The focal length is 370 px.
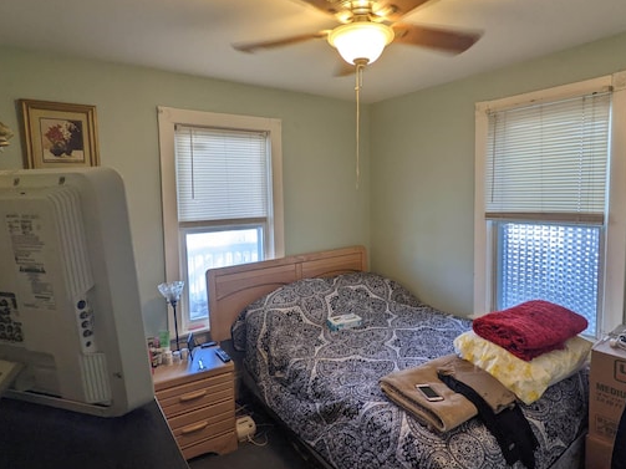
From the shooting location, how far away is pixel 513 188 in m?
2.42

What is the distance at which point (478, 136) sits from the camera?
2.56 meters

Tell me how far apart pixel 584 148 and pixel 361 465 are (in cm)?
209

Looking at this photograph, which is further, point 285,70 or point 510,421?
point 285,70

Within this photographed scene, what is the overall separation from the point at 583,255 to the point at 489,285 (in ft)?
2.10

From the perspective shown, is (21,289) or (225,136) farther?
(225,136)

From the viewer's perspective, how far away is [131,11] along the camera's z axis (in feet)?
5.57

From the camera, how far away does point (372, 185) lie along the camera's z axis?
11.6 feet

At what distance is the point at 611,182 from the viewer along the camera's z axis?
1956 millimetres

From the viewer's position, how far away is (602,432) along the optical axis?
168 cm

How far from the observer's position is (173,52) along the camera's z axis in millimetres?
2193

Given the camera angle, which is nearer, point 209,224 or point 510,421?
point 510,421

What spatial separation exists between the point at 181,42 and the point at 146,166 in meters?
0.86

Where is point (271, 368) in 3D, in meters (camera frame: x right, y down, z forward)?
(-0.25, 0.83, 2.35)

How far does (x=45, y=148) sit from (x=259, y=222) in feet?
4.67

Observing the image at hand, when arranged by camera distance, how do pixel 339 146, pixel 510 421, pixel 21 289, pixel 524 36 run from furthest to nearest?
pixel 339 146 → pixel 524 36 → pixel 510 421 → pixel 21 289

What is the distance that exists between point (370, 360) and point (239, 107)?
2034 mm

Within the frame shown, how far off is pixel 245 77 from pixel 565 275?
254cm

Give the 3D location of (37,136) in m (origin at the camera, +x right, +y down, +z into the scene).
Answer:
(-1.58, -0.57, 2.20)

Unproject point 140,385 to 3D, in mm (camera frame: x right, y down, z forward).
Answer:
(-373, 326, 836)

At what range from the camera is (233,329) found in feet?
9.03

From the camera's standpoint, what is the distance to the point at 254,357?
2508 millimetres

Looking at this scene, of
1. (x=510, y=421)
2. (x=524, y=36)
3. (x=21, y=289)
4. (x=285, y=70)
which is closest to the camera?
(x=21, y=289)
